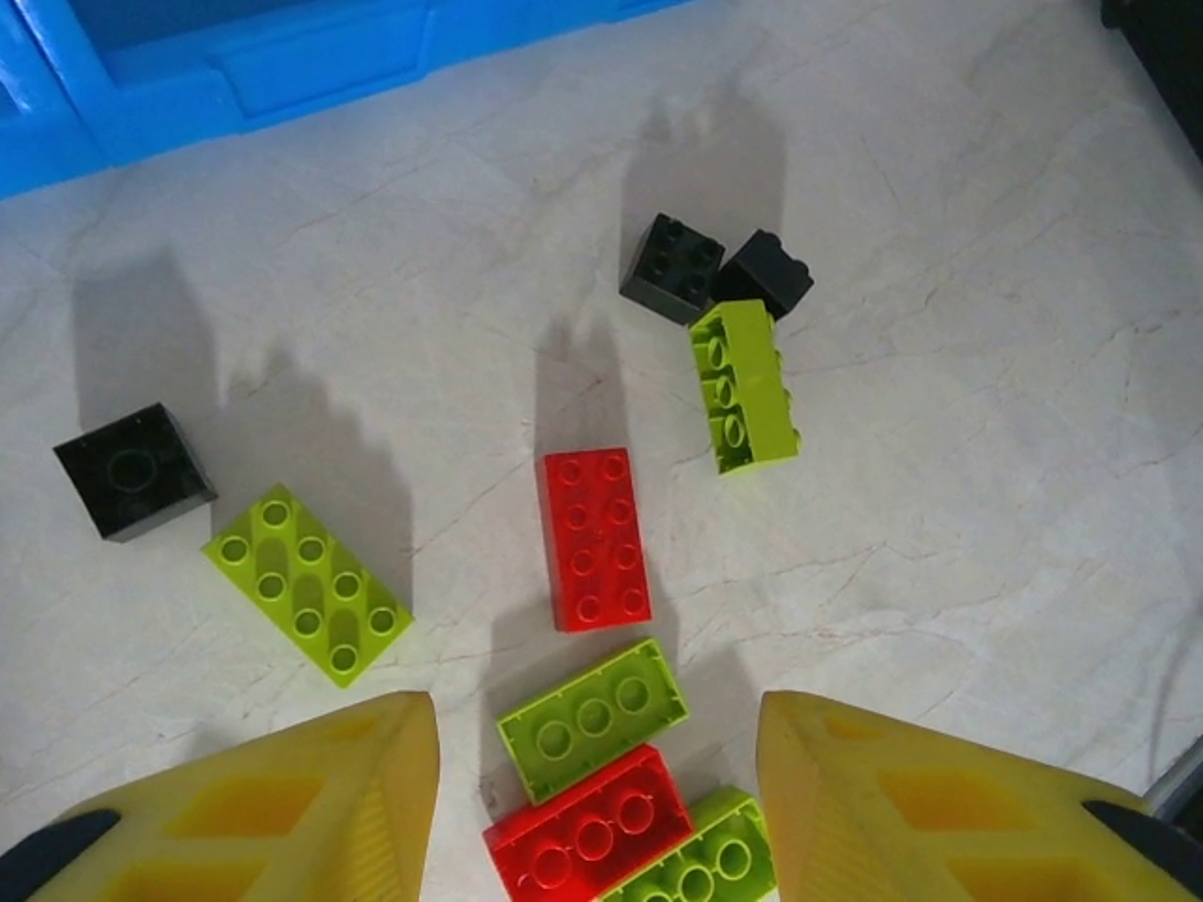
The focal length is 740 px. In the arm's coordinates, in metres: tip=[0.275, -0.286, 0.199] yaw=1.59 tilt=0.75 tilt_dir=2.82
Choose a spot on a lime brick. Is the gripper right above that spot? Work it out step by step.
Lime brick: at (593, 711)
Spot straight below the gripper: (444, 672)
Error right in the image: about 0.052 m
Error up in the image: about -0.014 m
Image right, in the arm's axes = (cos(yaw), sin(yaw)) = (cos(1.59), sin(1.59)) = (-0.019, 1.000)
Image up, in the arm's axes = (-sin(yaw), cos(yaw)) = (-1.000, -0.019)
Move = error right * image right + error up * image up = 0.052 * (-0.019, 1.000) + (-0.014) * (-1.000, -0.019) = (0.013, 0.052) m
New position = tip + move = (0.275, -0.286) + (0.013, 0.052) = (0.288, -0.234) m
Length of the move = sqrt(0.013^2 + 0.052^2) = 0.054 m
Lined up (within 0.02 m)? 0.054 >= 0.02, so no
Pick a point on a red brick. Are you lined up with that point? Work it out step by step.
Red brick: at (583, 827)
Spot straight below the gripper: (444, 672)
Error right in the image: about 0.045 m
Error up in the image: about -0.050 m
Image right, in the arm's axes = (cos(yaw), sin(yaw)) = (cos(1.59), sin(1.59)) = (-0.019, 1.000)
Image up, in the arm's axes = (-sin(yaw), cos(yaw)) = (-1.000, -0.019)
Move = error right * image right + error up * image up = 0.045 * (-0.019, 1.000) + (-0.050) * (-1.000, -0.019) = (0.049, 0.046) m
New position = tip + move = (0.275, -0.286) + (0.049, 0.046) = (0.324, -0.240) m
Length of the move = sqrt(0.049^2 + 0.046^2) = 0.067 m
Lined up (within 0.02 m)? 0.067 >= 0.02, so no
